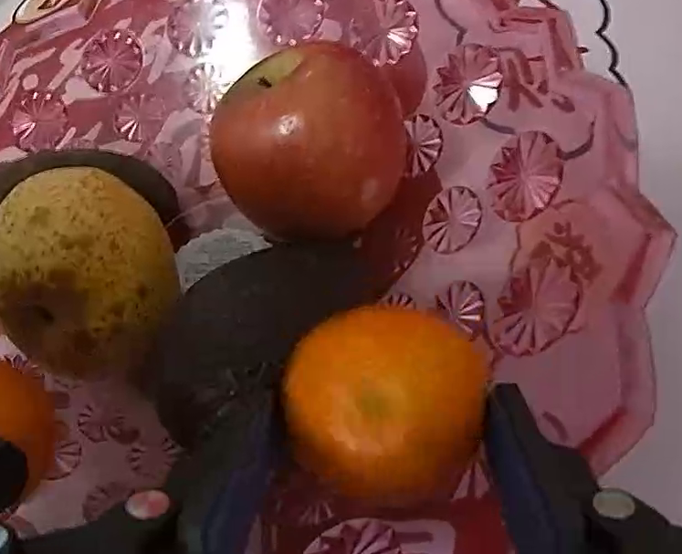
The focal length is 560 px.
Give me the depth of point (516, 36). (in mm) 165
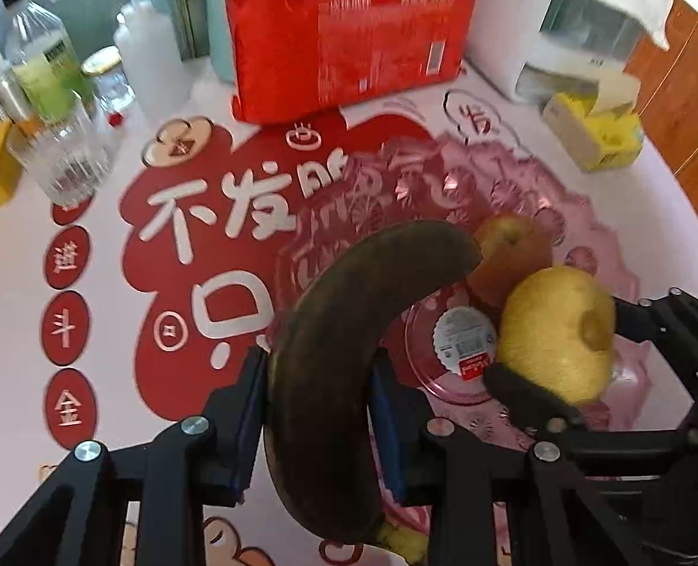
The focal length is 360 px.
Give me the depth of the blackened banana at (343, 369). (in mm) 103
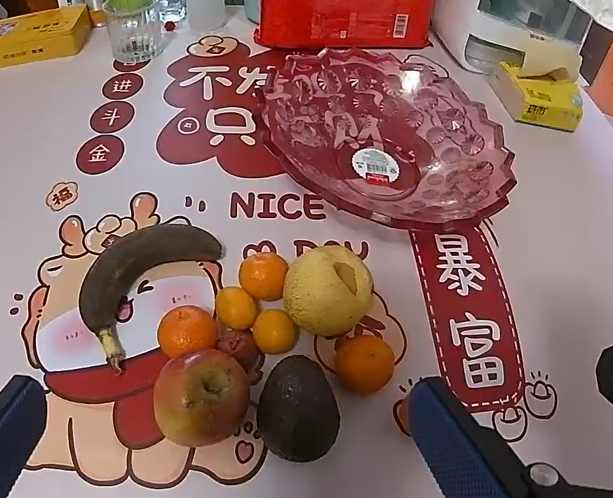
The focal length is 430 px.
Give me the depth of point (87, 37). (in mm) 573
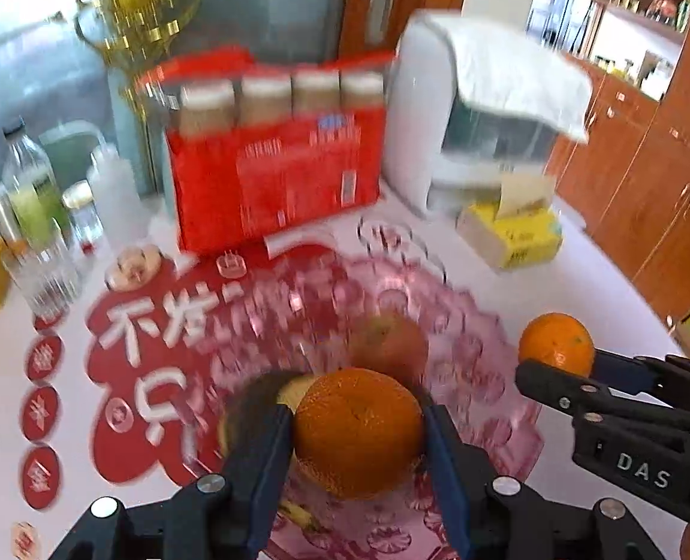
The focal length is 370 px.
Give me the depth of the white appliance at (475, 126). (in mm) 432
